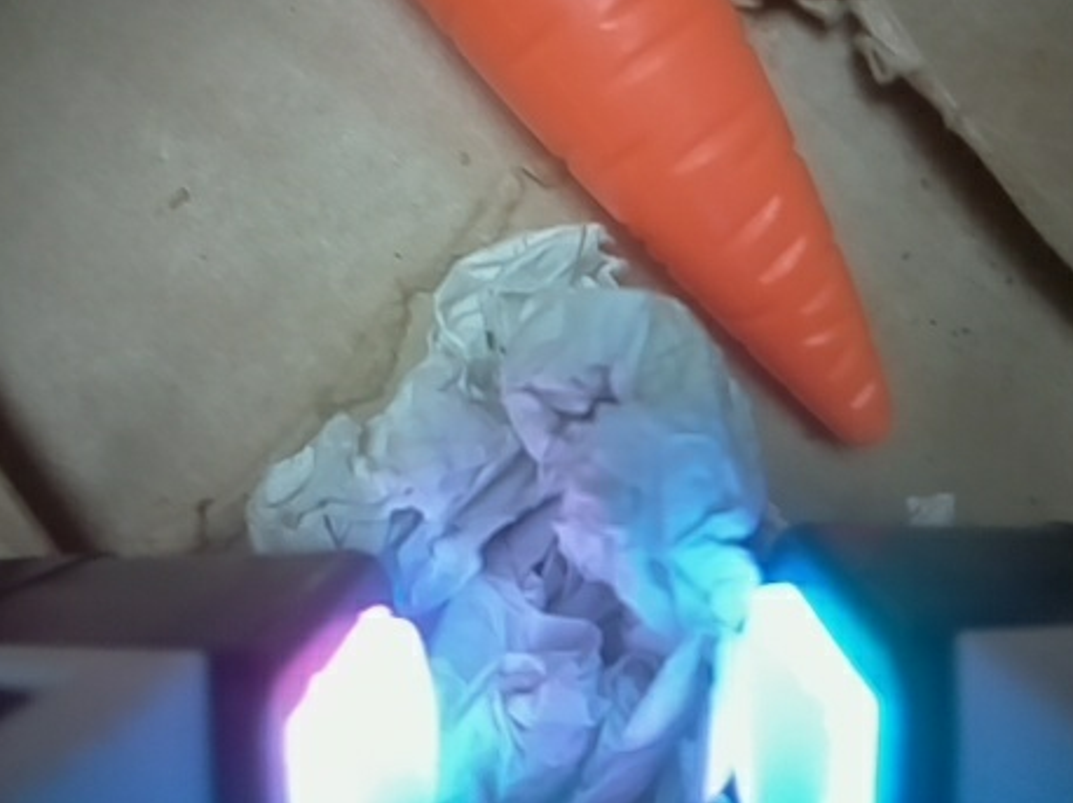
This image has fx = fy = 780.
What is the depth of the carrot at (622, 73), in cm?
7.6
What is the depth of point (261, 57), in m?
0.088
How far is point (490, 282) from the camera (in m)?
0.082
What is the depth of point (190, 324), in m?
0.083
